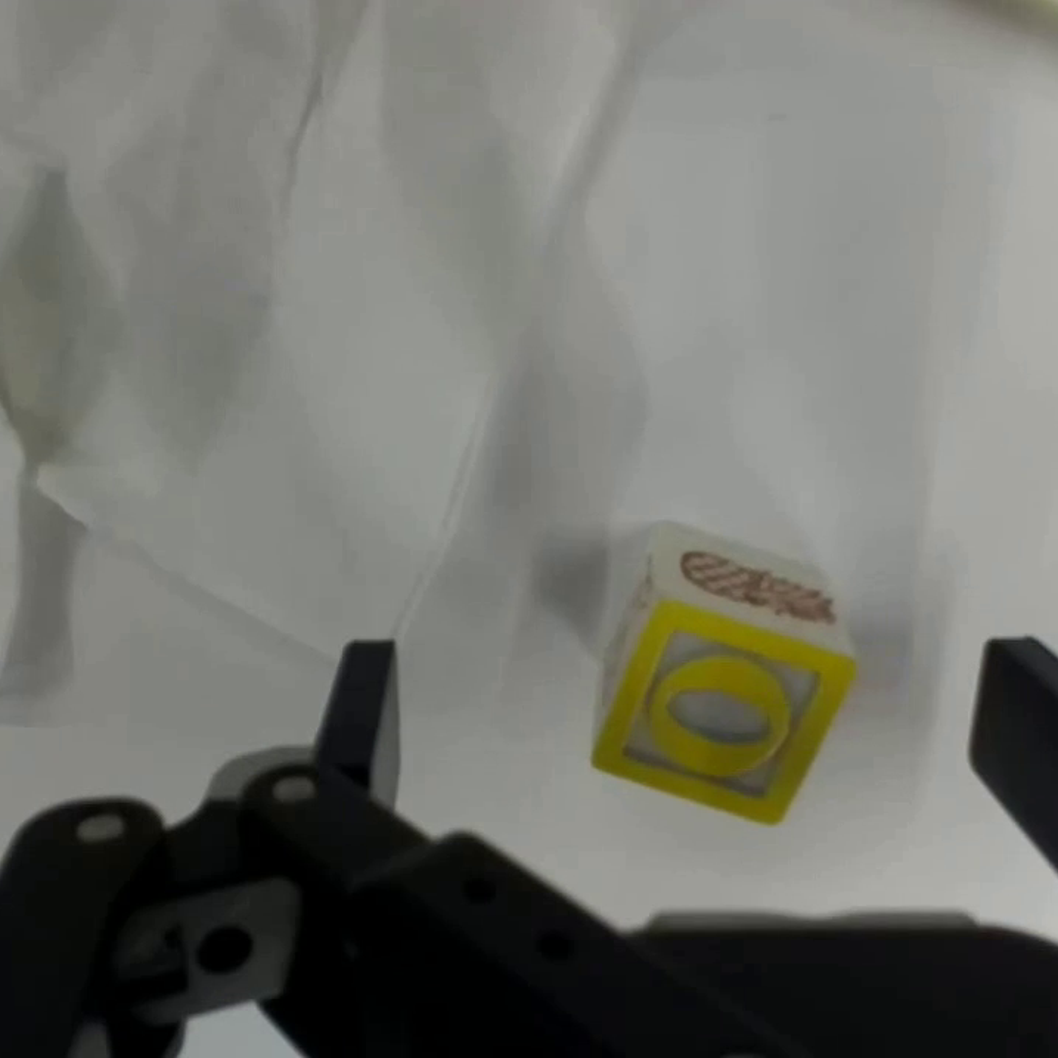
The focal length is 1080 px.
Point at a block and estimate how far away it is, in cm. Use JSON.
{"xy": [729, 664], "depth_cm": 15.3}
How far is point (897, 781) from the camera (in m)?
0.19
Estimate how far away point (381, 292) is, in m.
0.16
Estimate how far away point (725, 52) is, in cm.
15.0
